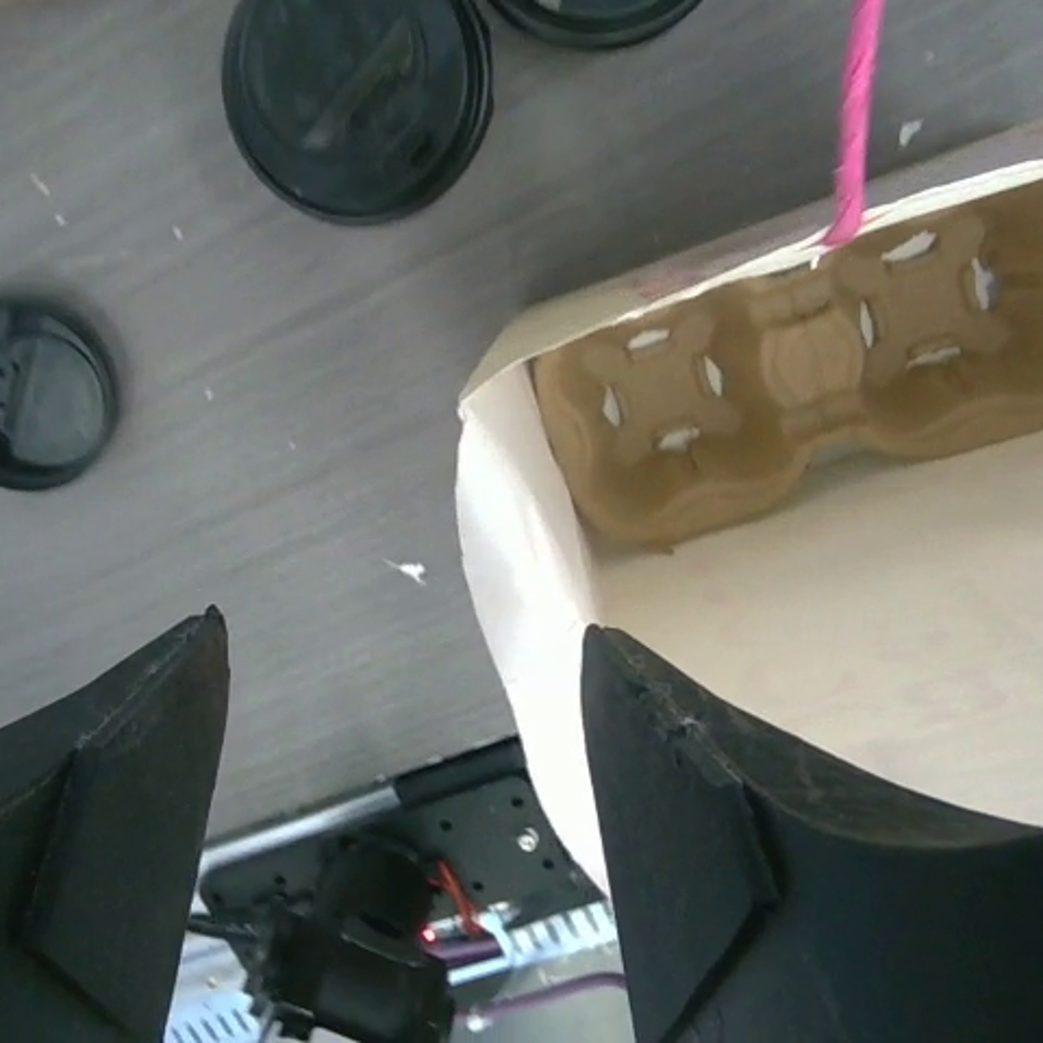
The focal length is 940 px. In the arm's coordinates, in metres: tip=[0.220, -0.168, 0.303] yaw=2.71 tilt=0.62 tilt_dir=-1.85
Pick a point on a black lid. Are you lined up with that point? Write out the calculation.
Black lid: pixel (357, 74)
Where the gripper would land if lowered vertically: (480, 403)
Gap right in the image ≈ -0.036 m
Gap up in the image ≈ 0.119 m
Image right, in the arm's axes = (cos(yaw), sin(yaw)) = (cos(2.71), sin(2.71)) = (-0.908, 0.418)
Image up, in the arm's axes = (-sin(yaw), cos(yaw)) = (-0.418, -0.908)
Move = gap right × image right + gap up × image up = -0.036 × (-0.908, 0.418) + 0.119 × (-0.418, -0.908) = (-0.017, -0.123) m
New position = tip + move = (0.220, -0.168) + (-0.017, -0.123) = (0.203, -0.291) m
Distance to move = √((-0.017)² + (-0.123)²) = 0.124 m
Lined up (within 0.02 m)? 0.124 ≥ 0.02, so no
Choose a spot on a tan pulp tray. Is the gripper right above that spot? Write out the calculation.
Tan pulp tray: pixel (920, 348)
Where the gripper would land if lowered vertically: (480, 403)
Gap right in the image ≈ 0.185 m
Gap up in the image ≈ 0.027 m
Image right, in the arm's axes = (cos(yaw), sin(yaw)) = (cos(2.71), sin(2.71)) = (-0.908, 0.418)
Image up, in the arm's axes = (-sin(yaw), cos(yaw)) = (-0.418, -0.908)
Move = gap right × image right + gap up × image up = 0.185 × (-0.908, 0.418) + 0.027 × (-0.418, -0.908) = (-0.179, 0.053) m
New position = tip + move = (0.220, -0.168) + (-0.179, 0.053) = (0.041, -0.115) m
Distance to move = √((-0.179)² + 0.053²) = 0.187 m
Lined up (within 0.02 m)? 0.187 ≥ 0.02, so no
